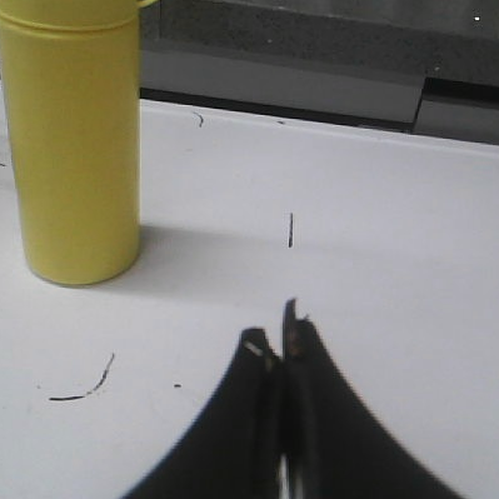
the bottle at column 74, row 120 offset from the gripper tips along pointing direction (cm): 18
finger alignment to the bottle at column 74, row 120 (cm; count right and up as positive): (-9, 1)
